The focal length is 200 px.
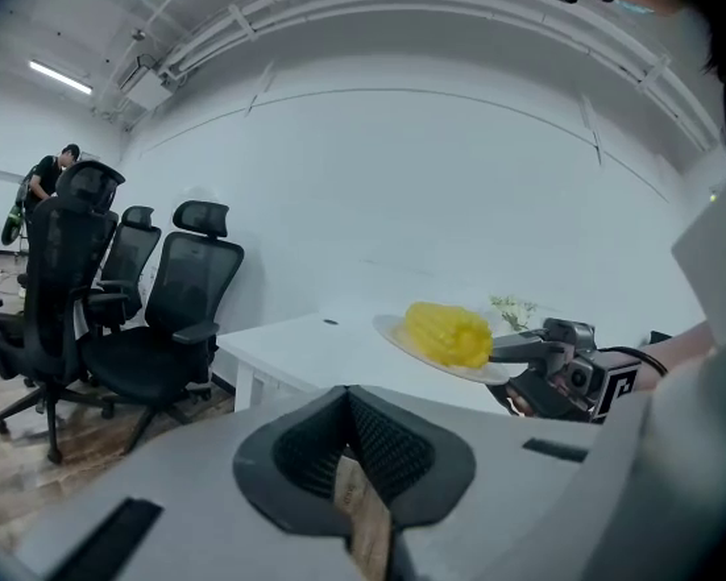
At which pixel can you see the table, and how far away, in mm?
[301,348], 504 mm

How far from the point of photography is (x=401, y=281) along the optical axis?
92.9 cm

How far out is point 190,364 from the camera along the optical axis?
645 mm

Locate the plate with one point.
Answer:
(407, 344)

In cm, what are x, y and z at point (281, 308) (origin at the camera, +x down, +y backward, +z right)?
(10.4, -104.9, -45.5)

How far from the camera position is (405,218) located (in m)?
0.927

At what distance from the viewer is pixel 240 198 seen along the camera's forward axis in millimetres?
1126

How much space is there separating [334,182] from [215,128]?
150.8cm

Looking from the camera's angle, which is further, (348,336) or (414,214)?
(414,214)

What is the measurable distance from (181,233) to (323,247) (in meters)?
0.879

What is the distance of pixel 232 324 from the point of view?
112.2cm

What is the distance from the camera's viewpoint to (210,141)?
1.236m

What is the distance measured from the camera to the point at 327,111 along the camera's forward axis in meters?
1.016

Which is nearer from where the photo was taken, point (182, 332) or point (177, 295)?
point (182, 332)

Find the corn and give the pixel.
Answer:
[448, 333]

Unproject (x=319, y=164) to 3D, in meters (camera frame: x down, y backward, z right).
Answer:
(-0.736, -1.018, -0.239)

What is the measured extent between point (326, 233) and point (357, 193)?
0.889ft

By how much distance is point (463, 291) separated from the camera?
0.874 m

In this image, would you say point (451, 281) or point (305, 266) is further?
point (305, 266)

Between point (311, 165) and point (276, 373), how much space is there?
1.130 metres
